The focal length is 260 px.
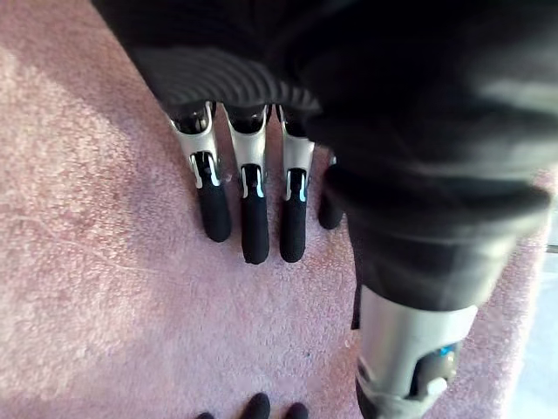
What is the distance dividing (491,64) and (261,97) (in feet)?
0.168

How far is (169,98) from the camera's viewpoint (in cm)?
7.2

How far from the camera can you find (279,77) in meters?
0.063

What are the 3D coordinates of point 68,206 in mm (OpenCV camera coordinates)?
(-91, -5, 109)

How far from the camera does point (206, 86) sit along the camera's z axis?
0.070 metres

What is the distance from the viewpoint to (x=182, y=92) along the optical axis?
71 millimetres

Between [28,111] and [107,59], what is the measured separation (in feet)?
0.113

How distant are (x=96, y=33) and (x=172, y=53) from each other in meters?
0.062

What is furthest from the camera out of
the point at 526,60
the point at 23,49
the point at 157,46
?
the point at 23,49

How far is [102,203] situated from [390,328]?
0.120 metres

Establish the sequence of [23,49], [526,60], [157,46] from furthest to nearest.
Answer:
[23,49] → [157,46] → [526,60]

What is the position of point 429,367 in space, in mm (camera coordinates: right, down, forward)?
(34, 36, 63)

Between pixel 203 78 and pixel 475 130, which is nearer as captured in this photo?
pixel 475 130

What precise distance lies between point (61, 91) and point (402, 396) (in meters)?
0.150

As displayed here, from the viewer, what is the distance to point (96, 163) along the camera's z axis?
108 millimetres

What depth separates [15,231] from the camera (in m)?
0.104

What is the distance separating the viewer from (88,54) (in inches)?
3.82

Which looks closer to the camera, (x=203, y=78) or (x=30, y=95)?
(x=203, y=78)

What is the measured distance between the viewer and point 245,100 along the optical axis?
0.073 m

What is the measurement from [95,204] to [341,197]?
10.7 cm

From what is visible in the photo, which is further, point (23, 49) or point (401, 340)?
point (23, 49)

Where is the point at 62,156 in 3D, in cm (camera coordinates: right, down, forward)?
(-8.8, -2.4, 10.3)

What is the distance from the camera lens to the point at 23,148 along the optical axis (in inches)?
3.87
